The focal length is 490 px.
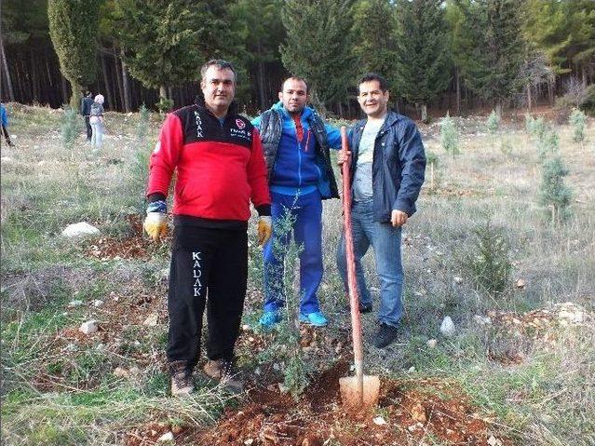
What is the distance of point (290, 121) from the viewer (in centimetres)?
332

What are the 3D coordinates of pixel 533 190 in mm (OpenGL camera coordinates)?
(4784, 662, -9980)

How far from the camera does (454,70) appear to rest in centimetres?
3886

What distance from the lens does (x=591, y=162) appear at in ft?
43.2

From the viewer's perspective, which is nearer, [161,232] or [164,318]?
[161,232]

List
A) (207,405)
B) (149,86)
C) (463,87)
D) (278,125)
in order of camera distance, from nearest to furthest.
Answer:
1. (207,405)
2. (278,125)
3. (149,86)
4. (463,87)

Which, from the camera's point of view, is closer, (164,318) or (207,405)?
(207,405)

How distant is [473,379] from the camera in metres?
2.82

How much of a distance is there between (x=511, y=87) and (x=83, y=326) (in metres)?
31.0

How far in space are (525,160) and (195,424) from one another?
13.7m

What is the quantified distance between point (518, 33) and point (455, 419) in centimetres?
3131

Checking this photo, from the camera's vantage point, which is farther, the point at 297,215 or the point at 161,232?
the point at 297,215

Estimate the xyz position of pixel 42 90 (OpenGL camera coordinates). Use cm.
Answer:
(-1510, 782, -2911)

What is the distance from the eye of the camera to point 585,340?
3067 millimetres

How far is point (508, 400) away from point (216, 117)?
2.20 metres

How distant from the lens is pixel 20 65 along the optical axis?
2787 cm

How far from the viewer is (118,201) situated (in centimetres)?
597

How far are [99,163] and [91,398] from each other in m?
7.13

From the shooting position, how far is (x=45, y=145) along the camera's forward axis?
11.1 metres

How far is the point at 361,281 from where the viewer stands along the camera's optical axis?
361 centimetres

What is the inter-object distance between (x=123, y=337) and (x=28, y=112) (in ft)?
57.3

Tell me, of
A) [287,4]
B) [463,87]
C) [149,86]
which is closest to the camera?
[149,86]

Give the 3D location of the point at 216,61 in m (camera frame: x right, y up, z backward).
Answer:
(-0.44, 0.88, -2.70)
